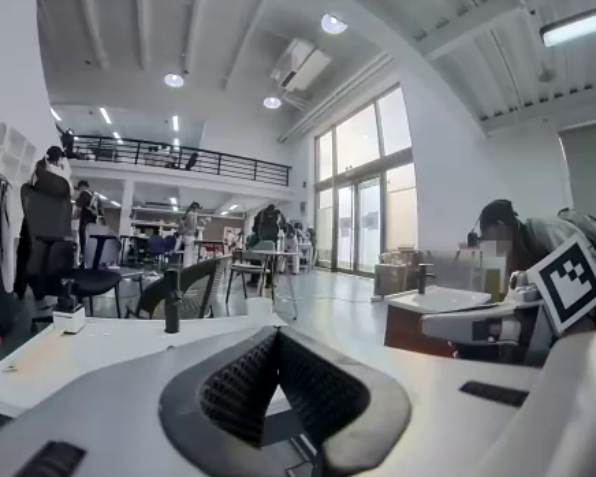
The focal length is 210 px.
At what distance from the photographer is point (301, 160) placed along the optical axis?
6813 mm

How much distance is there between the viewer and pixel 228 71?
4.982 meters

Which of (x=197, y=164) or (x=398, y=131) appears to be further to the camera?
(x=197, y=164)

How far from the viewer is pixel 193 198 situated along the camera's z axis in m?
6.326

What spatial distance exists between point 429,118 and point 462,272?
2.635 m

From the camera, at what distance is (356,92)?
14.978 feet

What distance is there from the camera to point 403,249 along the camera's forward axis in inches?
136.61

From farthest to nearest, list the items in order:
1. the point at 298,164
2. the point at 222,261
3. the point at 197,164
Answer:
1. the point at 298,164
2. the point at 197,164
3. the point at 222,261

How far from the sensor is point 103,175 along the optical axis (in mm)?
4084

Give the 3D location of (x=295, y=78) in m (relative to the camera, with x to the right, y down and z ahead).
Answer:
(0.040, -4.128, 4.536)

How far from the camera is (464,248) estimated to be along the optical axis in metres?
2.618

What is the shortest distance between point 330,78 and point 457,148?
4.093 m

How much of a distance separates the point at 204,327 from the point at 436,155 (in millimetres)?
3996

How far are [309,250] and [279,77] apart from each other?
4.698 metres

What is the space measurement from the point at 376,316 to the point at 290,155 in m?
6.604

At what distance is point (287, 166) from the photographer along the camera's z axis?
23.943 ft

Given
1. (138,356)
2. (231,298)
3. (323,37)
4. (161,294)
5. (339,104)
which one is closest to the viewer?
(138,356)

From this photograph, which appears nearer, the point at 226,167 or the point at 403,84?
the point at 403,84

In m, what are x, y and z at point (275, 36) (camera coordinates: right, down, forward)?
(-0.422, -5.072, 3.874)

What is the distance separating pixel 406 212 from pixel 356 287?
5.926 feet

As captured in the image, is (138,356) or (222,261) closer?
(138,356)

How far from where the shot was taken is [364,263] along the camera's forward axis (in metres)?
4.936

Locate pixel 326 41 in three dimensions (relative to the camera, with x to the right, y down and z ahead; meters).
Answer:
(0.810, -4.696, 3.816)
